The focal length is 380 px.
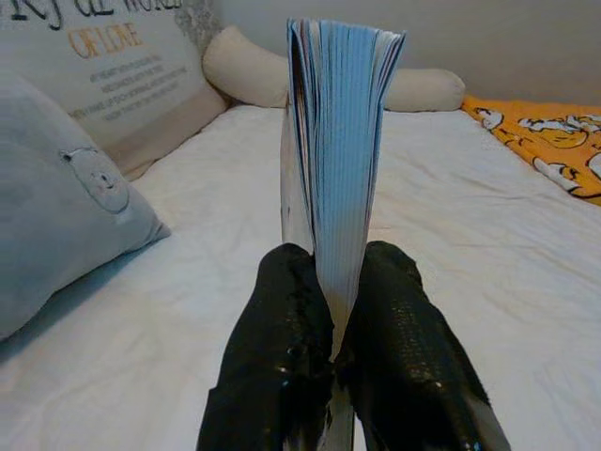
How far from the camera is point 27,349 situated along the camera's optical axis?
0.36m

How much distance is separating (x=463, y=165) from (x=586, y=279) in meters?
0.36

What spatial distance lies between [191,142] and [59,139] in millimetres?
482

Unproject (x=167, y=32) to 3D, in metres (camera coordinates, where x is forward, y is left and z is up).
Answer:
(0.888, 0.310, 0.442)

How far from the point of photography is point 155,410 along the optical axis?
30.8 cm

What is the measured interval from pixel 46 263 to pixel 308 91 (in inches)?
14.72

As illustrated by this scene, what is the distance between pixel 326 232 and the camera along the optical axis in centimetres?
7.0

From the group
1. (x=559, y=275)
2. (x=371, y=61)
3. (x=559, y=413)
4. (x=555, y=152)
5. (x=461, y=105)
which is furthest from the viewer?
(x=461, y=105)

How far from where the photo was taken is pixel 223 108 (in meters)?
1.12

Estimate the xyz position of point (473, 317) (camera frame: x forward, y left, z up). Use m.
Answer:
(0.413, -0.186, -0.102)

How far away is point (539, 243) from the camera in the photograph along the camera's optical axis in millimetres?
536

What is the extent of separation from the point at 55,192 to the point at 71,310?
126 mm

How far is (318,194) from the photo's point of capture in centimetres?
7.0

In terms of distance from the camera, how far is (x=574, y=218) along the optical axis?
59.7cm

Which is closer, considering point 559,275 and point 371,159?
point 371,159

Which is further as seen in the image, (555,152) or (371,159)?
(555,152)

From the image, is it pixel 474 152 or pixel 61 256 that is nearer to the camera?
pixel 61 256

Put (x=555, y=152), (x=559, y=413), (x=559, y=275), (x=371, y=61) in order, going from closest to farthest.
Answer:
(x=371, y=61)
(x=559, y=413)
(x=559, y=275)
(x=555, y=152)

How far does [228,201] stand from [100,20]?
1.343ft

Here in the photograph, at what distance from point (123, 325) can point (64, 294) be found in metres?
0.09

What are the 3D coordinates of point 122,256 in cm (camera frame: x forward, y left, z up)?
(48.3, 22.5, -4.2)

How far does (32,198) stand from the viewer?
0.34 metres

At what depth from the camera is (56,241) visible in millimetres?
361
